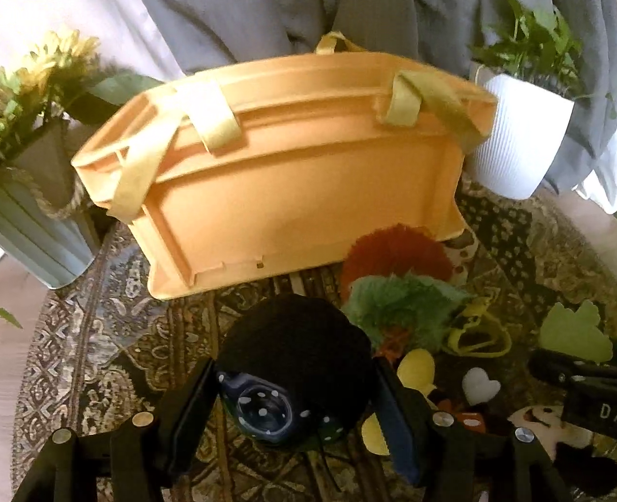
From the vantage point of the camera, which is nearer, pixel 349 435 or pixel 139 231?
pixel 349 435

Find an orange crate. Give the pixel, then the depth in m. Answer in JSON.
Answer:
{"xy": [295, 188], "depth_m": 0.197}

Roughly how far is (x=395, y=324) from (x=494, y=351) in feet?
0.273

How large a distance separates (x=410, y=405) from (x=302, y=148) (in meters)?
0.150

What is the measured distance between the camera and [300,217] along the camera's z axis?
8.57 inches

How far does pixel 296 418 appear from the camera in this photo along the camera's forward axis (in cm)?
7.8

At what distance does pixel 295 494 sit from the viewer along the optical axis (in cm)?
12.7

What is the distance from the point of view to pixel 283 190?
196 mm

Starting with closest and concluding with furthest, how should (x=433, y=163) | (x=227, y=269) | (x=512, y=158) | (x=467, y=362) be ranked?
(x=467, y=362) < (x=433, y=163) < (x=227, y=269) < (x=512, y=158)

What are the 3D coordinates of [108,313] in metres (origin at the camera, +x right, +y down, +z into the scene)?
(-0.185, 0.054, 0.225)

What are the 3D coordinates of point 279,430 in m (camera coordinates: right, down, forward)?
(-0.009, 0.055, 0.080)

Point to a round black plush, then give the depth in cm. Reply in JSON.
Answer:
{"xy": [295, 339], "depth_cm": 9.1}

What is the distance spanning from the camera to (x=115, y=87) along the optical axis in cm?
23.0

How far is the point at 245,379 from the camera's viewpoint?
8.1cm

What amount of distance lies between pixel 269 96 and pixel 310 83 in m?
0.047

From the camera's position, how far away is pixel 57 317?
22.4cm

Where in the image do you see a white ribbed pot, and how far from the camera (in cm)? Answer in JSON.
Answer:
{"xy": [522, 135], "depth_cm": 24.9}

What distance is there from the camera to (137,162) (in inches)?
5.34

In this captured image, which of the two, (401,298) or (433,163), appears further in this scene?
(433,163)

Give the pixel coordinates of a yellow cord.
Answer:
(479,339)

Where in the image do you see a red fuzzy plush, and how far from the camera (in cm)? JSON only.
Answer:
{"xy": [396, 251], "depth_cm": 18.0}

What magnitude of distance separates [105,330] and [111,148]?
16.7 cm

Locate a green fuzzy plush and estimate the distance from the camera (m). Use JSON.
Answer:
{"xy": [401, 304], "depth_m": 0.165}
